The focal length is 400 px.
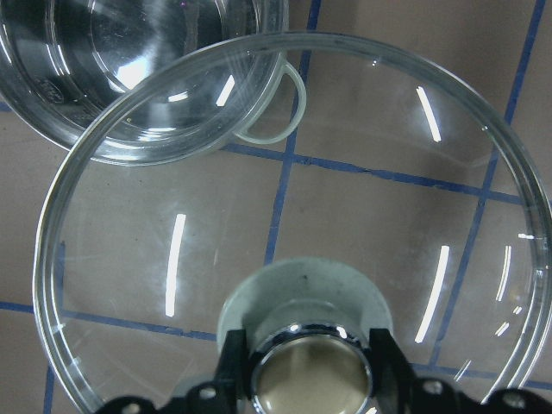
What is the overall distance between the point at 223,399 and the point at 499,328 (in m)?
0.511

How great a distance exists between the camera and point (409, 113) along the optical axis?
44.7 cm

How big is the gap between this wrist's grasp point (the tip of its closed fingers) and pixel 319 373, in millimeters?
31

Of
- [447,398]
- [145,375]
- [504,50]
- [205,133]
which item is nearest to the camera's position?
[447,398]

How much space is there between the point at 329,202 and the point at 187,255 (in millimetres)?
179

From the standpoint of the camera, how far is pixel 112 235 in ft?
1.537

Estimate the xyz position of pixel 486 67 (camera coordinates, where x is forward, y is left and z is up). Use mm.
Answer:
(438, -228, 153)

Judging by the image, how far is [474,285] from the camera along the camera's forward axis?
49.6cm

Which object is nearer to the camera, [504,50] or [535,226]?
[535,226]

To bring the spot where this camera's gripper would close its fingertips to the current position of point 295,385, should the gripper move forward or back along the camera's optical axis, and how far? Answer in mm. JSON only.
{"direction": "back", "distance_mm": 31}

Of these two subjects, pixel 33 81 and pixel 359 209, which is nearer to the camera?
pixel 33 81

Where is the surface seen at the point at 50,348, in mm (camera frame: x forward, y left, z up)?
(184, 105, -65)

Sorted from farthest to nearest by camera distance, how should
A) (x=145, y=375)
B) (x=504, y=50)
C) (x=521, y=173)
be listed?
(x=145, y=375) → (x=504, y=50) → (x=521, y=173)

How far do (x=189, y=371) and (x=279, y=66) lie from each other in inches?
15.39

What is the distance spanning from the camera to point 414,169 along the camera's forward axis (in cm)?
46.1

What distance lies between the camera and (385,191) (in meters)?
0.466

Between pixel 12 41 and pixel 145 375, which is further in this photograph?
pixel 145 375

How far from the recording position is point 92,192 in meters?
0.458

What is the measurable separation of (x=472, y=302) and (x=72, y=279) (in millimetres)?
486

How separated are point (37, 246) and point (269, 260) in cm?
32.2

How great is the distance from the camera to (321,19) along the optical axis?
0.423 m

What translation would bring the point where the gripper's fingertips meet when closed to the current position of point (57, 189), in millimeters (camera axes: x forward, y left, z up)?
(17, 109, 65)

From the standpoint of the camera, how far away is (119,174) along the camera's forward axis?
45.4cm

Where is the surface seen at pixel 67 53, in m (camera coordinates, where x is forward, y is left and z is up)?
(0.377, 0.198, 0.145)

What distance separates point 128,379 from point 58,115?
0.329 meters

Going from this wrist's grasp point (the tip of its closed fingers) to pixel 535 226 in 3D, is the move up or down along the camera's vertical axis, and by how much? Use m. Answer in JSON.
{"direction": "up", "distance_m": 0.048}

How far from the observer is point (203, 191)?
18.14 inches
